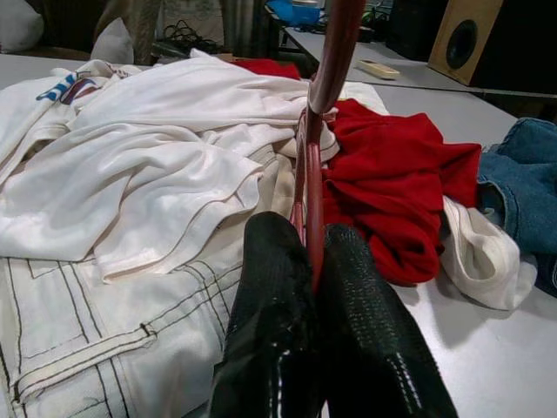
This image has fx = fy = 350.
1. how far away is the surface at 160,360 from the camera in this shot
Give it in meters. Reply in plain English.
0.163 m from the camera.
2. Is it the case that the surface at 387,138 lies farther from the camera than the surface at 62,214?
Yes
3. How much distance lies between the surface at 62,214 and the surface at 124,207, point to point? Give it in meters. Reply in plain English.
~0.043 m
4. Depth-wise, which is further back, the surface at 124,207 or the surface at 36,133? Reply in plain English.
That's the surface at 36,133.
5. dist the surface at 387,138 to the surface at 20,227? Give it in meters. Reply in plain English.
0.290 m
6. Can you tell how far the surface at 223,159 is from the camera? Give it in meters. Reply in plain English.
Roughly 0.250 m from the viewpoint.
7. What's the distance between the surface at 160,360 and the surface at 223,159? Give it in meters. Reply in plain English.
Straight line: 0.137 m.
